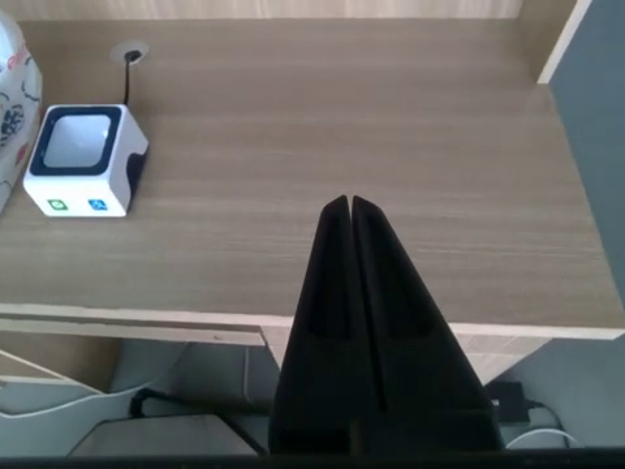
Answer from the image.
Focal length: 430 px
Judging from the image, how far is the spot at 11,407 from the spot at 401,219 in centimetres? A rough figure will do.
109

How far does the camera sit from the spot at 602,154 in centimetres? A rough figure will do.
139

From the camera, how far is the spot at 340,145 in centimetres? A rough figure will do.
51

